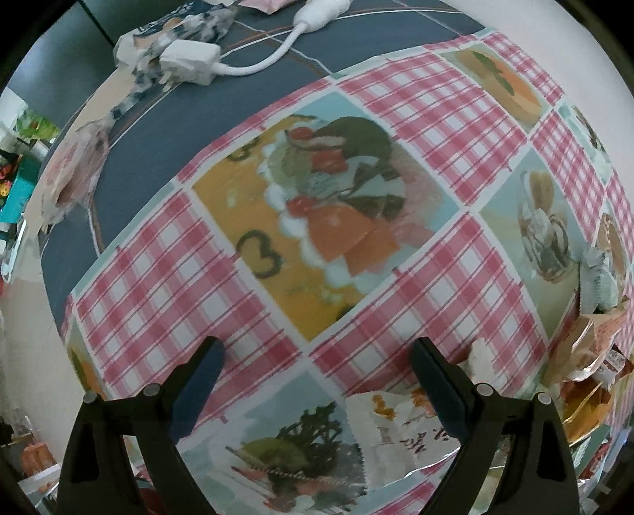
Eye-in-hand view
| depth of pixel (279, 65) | 5.6 in |
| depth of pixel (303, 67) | 5.5 in |
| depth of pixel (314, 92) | 5.2 in |
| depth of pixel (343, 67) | 5.4 in |
